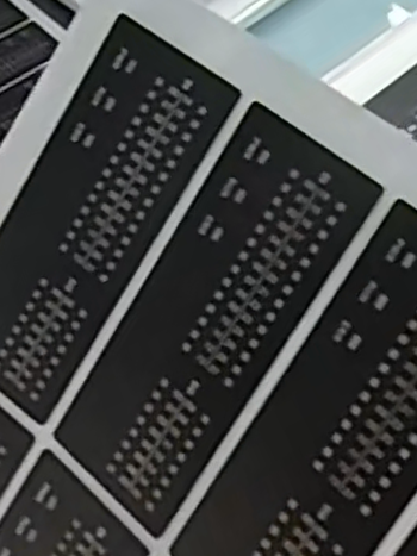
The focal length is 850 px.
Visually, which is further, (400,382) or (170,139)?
(170,139)

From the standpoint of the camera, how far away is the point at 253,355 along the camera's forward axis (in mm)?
186

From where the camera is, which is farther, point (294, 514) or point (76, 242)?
point (76, 242)

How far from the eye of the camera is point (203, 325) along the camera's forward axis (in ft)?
0.624

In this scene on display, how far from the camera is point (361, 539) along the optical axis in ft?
0.566

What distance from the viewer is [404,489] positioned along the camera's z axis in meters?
0.168

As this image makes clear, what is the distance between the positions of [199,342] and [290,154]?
1.82 inches

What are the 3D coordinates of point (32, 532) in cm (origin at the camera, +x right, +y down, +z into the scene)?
(-4.2, 6.0, 21.6)

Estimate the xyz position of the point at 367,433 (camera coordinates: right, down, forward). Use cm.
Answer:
(3.2, 3.1, 17.2)

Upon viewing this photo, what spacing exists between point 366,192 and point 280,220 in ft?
0.066

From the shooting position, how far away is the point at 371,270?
0.564 feet

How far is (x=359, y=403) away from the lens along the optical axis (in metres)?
0.173

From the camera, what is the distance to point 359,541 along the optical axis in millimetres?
173

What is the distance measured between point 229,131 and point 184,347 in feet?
0.160

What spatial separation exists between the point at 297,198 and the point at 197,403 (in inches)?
2.01

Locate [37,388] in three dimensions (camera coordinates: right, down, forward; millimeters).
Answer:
(-41, 26, 211)

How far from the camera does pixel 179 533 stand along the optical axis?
196 millimetres

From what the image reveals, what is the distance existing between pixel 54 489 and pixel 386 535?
0.083 metres

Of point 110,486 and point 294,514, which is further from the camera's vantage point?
point 110,486

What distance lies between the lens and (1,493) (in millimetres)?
218
